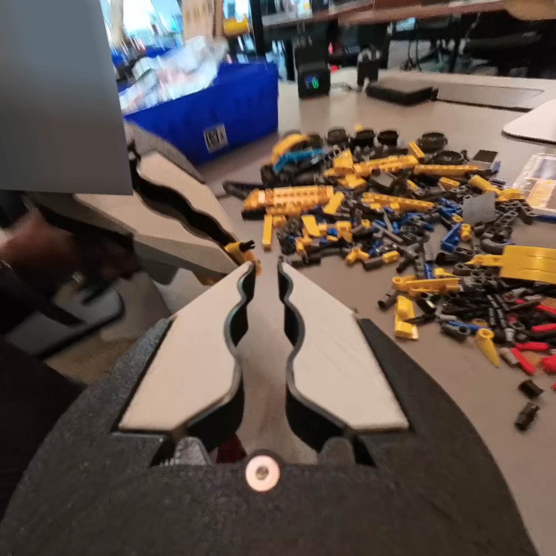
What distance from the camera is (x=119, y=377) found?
0.073 m

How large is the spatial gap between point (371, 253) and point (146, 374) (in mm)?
225

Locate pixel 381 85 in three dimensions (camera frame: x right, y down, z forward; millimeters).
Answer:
(203, -380, 601)

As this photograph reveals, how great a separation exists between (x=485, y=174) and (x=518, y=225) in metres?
0.082

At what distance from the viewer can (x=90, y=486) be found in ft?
0.165

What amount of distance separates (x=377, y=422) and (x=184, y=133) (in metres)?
0.482

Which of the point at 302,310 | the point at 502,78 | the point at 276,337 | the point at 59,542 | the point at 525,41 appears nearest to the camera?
the point at 59,542

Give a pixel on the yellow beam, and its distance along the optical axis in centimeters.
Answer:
[241,249], 16.6 centimeters

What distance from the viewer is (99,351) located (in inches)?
43.85

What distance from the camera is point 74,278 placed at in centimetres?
22.3

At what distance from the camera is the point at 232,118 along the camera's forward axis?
48.3 cm

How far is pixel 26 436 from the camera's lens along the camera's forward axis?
14.8 centimetres

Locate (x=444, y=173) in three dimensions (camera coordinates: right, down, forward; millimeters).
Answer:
(187, -116, 337)

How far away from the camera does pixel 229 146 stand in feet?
1.664

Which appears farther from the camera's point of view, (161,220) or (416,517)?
(161,220)

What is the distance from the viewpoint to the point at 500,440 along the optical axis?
0.476 feet

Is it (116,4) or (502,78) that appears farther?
(116,4)

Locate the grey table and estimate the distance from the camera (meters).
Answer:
(540, 495), 0.127 meters

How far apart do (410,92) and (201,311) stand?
2.030ft
